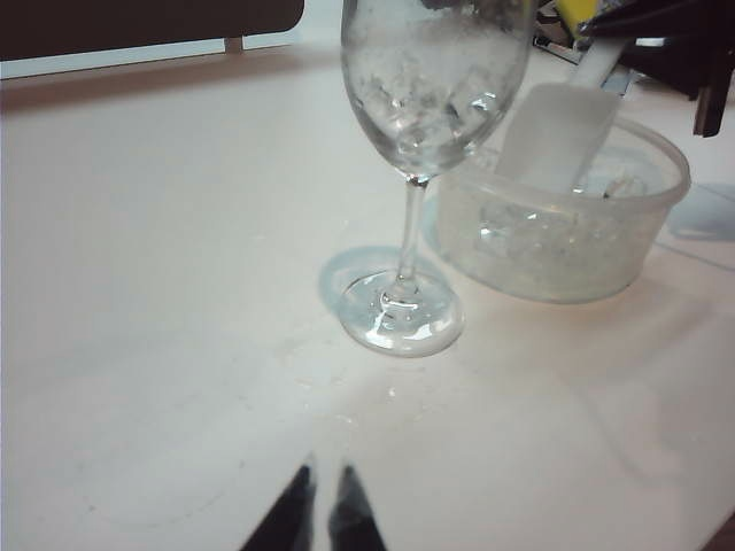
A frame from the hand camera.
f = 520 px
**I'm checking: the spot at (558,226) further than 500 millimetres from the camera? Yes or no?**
no

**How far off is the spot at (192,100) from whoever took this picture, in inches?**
21.6 inches

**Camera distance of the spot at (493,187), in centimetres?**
29.4 centimetres

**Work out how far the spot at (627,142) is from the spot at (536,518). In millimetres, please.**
270 millimetres

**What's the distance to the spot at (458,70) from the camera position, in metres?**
0.200 metres

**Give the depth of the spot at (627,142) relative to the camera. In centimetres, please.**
36.8 centimetres

